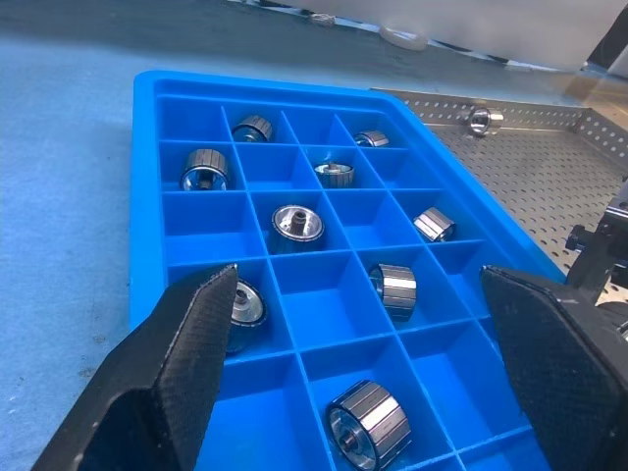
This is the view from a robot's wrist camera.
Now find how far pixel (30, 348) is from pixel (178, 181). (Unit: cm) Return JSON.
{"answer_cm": 14.3}
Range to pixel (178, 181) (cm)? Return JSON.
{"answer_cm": 28.0}
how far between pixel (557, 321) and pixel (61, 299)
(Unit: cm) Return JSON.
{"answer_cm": 22.1}
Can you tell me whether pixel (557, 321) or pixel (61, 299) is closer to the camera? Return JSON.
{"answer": "pixel (557, 321)"}
